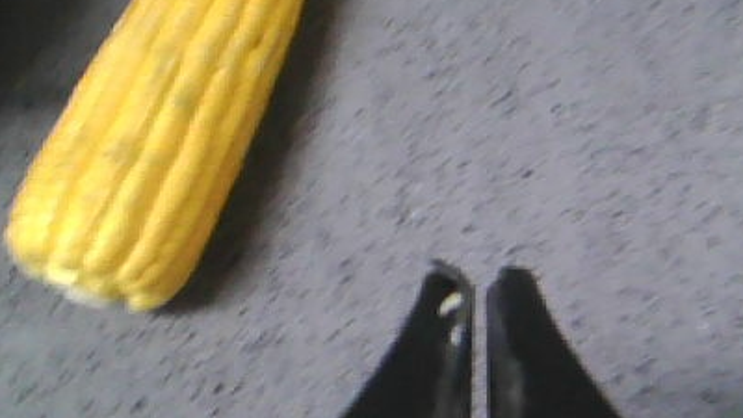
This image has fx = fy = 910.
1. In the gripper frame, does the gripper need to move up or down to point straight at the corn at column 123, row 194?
It's down.
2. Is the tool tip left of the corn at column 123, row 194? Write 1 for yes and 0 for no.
0
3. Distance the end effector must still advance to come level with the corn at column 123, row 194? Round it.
I'd say 12 centimeters.
